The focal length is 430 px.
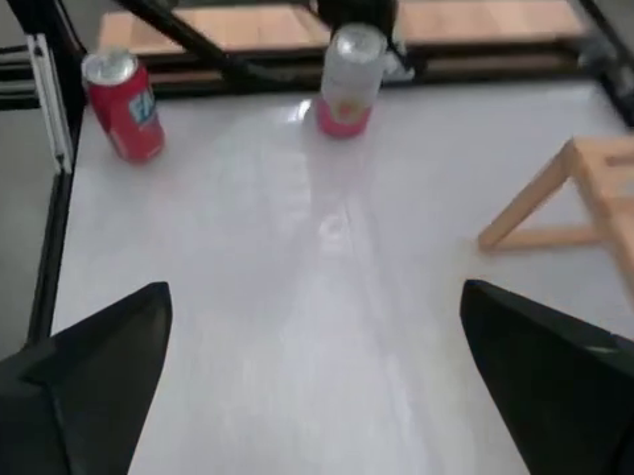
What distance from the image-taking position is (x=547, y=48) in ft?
2.13

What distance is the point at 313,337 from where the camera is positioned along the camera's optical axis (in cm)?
42.6

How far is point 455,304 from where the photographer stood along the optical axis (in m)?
0.46

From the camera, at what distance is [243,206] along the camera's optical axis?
487mm

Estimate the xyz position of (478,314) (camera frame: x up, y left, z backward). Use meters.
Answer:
(-0.018, -0.037, -0.103)

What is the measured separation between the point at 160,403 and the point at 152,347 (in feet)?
1.10

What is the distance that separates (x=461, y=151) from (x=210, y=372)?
39.9 centimetres

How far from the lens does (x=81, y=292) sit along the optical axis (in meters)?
0.42

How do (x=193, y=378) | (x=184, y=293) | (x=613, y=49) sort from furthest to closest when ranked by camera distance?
(x=613, y=49) → (x=184, y=293) → (x=193, y=378)

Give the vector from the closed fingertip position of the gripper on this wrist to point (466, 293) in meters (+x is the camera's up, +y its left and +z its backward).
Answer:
(0.004, -0.037, -0.001)

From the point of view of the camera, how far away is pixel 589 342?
0.252ft

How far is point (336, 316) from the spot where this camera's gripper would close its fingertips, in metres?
0.34

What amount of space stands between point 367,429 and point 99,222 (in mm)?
351

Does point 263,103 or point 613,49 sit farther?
point 613,49

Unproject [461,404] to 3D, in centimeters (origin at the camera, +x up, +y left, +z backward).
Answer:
(-15.6, -13.3, -41.2)

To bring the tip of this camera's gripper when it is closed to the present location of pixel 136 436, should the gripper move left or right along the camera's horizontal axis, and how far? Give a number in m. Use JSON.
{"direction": "left", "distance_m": 0.038}

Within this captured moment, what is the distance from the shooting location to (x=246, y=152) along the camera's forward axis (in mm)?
522

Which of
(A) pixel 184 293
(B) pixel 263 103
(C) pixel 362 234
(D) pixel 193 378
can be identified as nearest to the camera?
(D) pixel 193 378

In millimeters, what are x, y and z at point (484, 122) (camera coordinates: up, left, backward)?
(151, -217, -582)

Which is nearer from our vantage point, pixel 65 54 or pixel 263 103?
pixel 65 54

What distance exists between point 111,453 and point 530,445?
8.0cm

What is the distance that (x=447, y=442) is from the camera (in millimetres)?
395

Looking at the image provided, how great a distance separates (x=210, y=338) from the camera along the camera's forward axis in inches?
16.27

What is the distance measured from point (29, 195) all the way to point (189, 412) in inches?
52.87

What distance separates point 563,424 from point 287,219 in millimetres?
416

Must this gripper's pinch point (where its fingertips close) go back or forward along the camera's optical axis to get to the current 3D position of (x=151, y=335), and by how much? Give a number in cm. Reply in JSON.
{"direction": "back", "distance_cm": 2.0}

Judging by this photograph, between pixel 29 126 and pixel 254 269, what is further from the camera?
pixel 29 126
